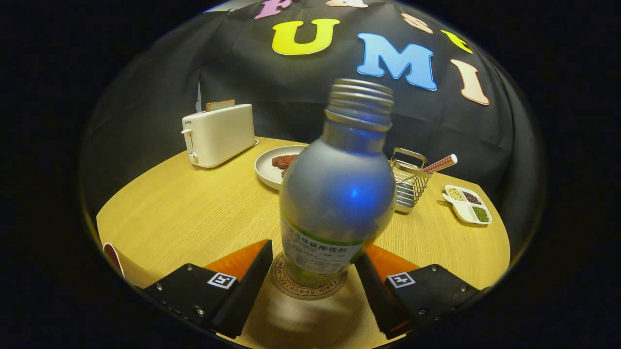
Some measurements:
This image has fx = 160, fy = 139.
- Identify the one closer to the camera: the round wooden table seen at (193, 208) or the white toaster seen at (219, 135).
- the round wooden table
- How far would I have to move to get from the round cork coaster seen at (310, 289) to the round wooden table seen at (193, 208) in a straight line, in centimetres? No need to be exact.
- 26 cm
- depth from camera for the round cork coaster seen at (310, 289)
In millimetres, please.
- 130 mm
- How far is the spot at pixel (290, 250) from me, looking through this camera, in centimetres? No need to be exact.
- 9 cm
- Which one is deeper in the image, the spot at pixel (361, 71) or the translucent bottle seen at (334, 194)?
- the spot at pixel (361, 71)
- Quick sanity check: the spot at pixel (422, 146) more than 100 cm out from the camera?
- nope
